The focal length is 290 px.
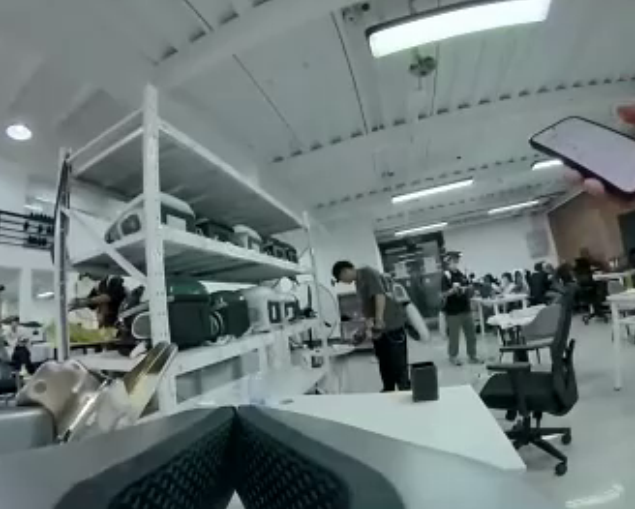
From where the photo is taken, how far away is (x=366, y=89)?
2.44 meters

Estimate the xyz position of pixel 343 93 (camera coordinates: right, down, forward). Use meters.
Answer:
(0.273, -1.394, 2.435)

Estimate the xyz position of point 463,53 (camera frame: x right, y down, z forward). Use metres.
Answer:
(1.257, -1.602, 2.118)

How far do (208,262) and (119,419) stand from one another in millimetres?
1350

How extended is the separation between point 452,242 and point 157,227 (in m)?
5.59

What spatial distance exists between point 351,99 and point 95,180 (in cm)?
223.0

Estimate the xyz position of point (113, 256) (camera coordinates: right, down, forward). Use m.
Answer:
(-0.665, 0.003, 0.808)

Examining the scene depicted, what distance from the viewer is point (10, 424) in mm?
81

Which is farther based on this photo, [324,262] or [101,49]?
[324,262]

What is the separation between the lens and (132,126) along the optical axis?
0.91 m

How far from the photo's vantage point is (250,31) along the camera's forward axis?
1436mm

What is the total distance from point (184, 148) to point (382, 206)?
4206mm

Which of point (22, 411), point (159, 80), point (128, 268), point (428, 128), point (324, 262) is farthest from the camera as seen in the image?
point (324, 262)

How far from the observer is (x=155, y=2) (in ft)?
3.81

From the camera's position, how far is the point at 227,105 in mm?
2211

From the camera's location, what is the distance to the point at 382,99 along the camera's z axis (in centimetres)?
261.6

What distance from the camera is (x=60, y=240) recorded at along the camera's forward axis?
0.89m

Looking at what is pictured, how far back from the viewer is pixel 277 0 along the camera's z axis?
1.39 m

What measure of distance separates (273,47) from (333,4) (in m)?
0.58

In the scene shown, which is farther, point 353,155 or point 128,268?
point 353,155

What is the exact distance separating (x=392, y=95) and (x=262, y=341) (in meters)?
2.44

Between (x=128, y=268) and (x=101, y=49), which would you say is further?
(x=101, y=49)

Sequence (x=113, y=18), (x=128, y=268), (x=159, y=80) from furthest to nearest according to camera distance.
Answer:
1. (x=159, y=80)
2. (x=113, y=18)
3. (x=128, y=268)
